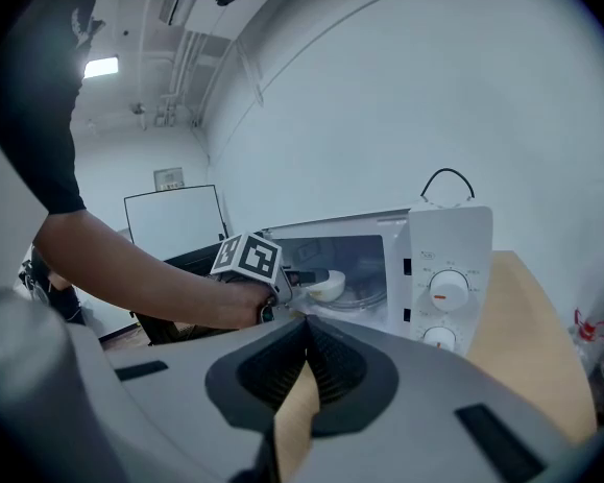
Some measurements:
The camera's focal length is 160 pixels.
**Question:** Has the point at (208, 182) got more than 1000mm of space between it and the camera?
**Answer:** Yes.

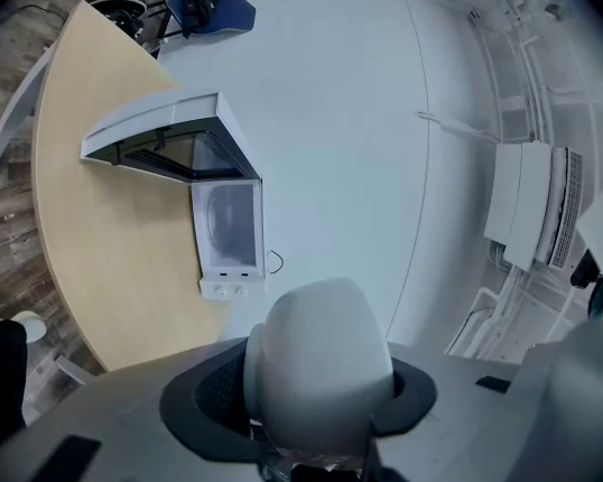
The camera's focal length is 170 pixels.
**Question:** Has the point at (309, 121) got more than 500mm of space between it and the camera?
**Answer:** Yes.

